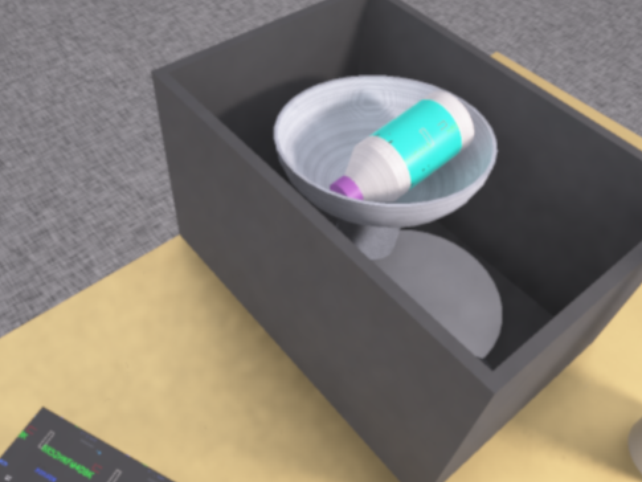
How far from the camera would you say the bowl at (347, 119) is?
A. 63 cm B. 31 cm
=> A. 63 cm
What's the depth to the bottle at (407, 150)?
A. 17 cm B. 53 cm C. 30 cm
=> B. 53 cm
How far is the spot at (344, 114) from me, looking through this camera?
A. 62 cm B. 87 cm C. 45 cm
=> A. 62 cm
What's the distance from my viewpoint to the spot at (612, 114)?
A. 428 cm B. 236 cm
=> B. 236 cm
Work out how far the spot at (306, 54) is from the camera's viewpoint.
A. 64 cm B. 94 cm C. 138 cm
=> A. 64 cm
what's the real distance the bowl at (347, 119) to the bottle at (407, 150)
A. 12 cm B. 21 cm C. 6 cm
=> A. 12 cm
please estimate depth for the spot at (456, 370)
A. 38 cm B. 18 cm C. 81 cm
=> A. 38 cm
